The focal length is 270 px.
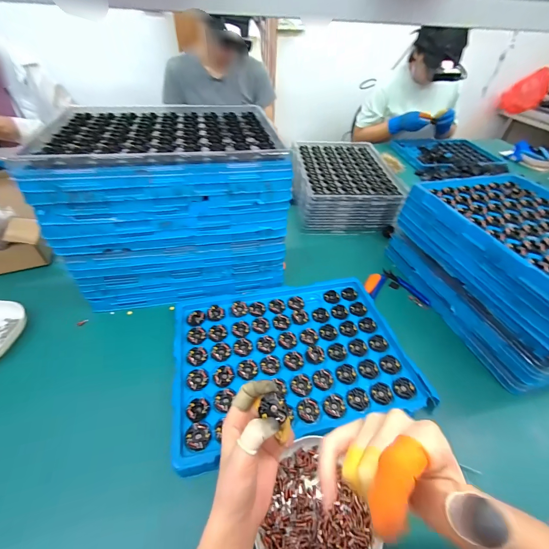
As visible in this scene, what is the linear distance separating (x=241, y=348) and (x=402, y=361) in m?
0.266

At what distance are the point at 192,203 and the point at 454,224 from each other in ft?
1.469

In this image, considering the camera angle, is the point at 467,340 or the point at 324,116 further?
the point at 324,116

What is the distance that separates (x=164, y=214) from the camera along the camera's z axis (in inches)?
16.16

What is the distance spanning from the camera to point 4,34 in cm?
81.7

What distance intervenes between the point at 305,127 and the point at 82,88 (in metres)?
1.230

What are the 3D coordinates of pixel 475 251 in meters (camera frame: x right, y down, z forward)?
(0.328, -0.037, 0.445)

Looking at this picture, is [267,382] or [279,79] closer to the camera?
[267,382]

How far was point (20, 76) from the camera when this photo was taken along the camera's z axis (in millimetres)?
879

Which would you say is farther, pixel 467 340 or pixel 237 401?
pixel 467 340

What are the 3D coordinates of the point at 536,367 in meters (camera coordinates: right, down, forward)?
(0.373, 0.133, 0.387)

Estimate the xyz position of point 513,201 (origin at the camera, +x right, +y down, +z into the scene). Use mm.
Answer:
(473, -144, 539)

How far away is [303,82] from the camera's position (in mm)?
1581

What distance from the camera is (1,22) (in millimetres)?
795

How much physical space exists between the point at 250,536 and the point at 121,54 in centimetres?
147.9

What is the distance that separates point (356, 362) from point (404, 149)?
3.576ft

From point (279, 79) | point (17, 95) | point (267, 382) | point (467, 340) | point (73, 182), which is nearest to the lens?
point (267, 382)

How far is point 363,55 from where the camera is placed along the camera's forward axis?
1.335 m

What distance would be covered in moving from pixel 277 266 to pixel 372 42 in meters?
1.380

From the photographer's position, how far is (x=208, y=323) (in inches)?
19.10

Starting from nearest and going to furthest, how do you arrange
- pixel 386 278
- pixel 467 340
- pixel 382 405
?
pixel 382 405, pixel 467 340, pixel 386 278

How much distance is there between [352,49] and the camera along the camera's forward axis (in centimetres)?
134.5

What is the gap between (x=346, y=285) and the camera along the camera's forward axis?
0.570 m
